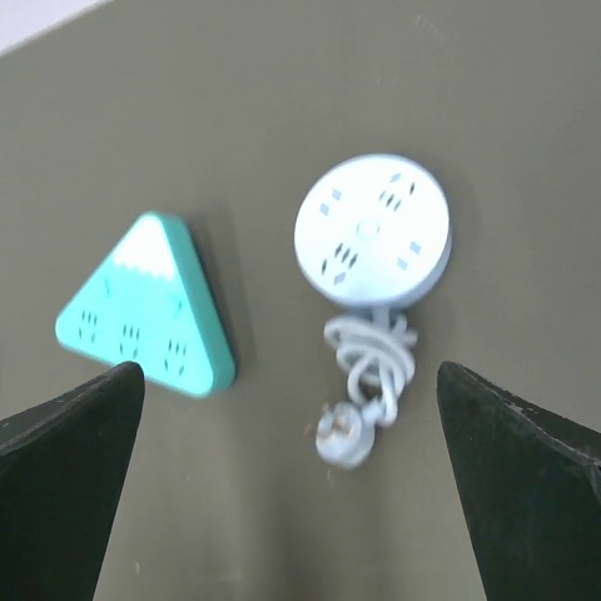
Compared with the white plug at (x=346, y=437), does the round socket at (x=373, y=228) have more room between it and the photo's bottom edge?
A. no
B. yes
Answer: B. yes
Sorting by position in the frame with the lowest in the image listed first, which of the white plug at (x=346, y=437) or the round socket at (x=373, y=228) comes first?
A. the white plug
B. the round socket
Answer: A. the white plug
